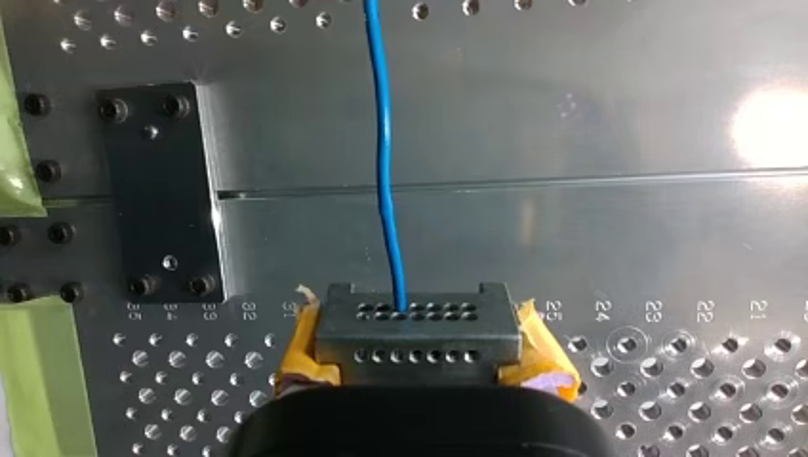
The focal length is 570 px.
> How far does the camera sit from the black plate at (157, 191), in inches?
10.3 inches.
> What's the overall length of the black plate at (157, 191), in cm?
9.9 centimetres.
